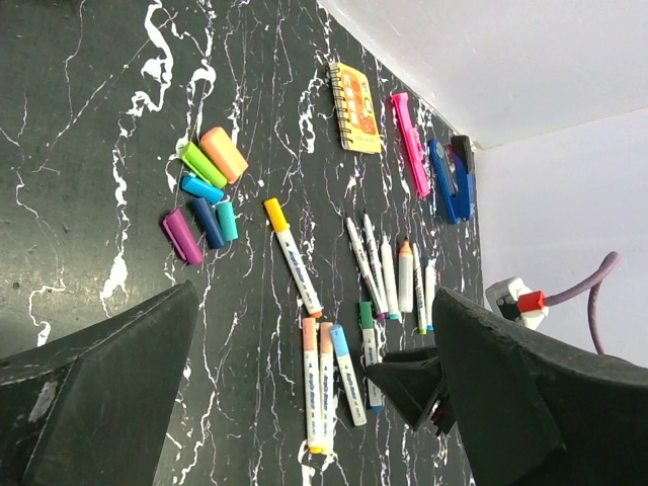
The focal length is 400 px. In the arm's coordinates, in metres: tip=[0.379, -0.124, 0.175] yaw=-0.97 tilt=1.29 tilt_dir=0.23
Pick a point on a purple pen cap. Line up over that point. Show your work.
Purple pen cap: pixel (174, 223)
Spot straight below the gripper: (114, 312)
Gap right in the picture: about 0.029 m
Gap up in the picture: about 0.064 m
Picture right, in the arm's axes = (cos(yaw), sin(yaw)) = (cos(-0.97), sin(-0.97)) = (0.565, -0.825)
Picture up, in the arm's axes = (-sin(yaw), cos(yaw)) = (0.825, 0.565)
Move = gap right * picture right + gap up * picture up = 0.029 * (0.565, -0.825) + 0.064 * (0.825, 0.565) = (0.069, 0.012) m
Target = tip + move = (0.379, -0.124) + (0.069, 0.012) = (0.448, -0.112) m
Distance to move = sqrt(0.069^2 + 0.012^2) = 0.070 m
Lined up already (within 0.02 m)? 0.070 >= 0.02, so no
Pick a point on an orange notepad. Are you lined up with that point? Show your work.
Orange notepad: pixel (354, 105)
Spot straight below the gripper: (114, 312)
Gap right in the picture: about 0.245 m
Gap up in the picture: about 0.264 m
Picture right, in the arm's axes = (cos(yaw), sin(yaw)) = (cos(-0.97), sin(-0.97)) = (0.565, -0.825)
Picture up, in the arm's axes = (-sin(yaw), cos(yaw)) = (0.825, 0.565)
Move = gap right * picture right + gap up * picture up = 0.245 * (0.565, -0.825) + 0.264 * (0.825, 0.565) = (0.356, -0.053) m
Target = tip + move = (0.379, -0.124) + (0.356, -0.053) = (0.735, -0.177) m
Distance to move = sqrt(0.356^2 + (-0.053)^2) = 0.360 m
Lined up (within 0.02 m)? 0.360 >= 0.02, so no
